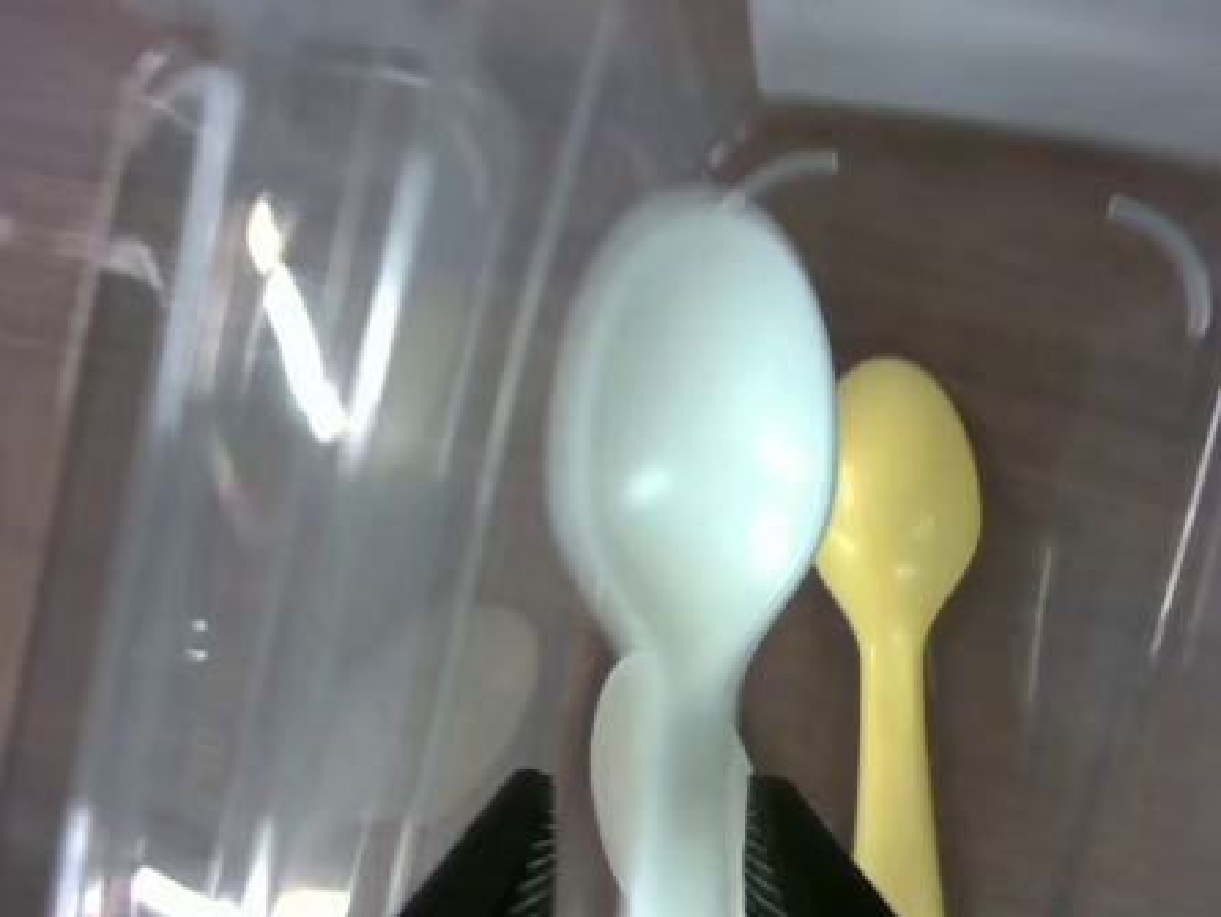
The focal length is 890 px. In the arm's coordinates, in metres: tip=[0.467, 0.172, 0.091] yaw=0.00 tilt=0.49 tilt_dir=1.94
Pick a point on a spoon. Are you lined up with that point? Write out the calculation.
Spoon: pixel (904, 529)
Going straight down, the gripper lands at: (737, 660)
Error right in the picture ≈ 0.034 m
Error up in the picture ≈ 0.029 m
Picture right, in the arm's axes = (cos(yaw), sin(yaw)) = (cos(0.00), sin(0.00)) = (1.000, 0.000)
Picture up, in the arm's axes = (-sin(yaw), cos(yaw)) = (0.000, 1.000)
Move = error right · picture right + error up · picture up = 0.034 · (1.000, 0.000) + 0.029 · (0.000, 1.000) = (0.034, 0.029) m
Goal = tip + move = (0.467, 0.172) + (0.034, 0.029) = (0.501, 0.201) m
Length of the move = √(0.034² + 0.029²) = 0.045 m
Lined up (within 0.02 m)? 0.045 ≥ 0.02, so no
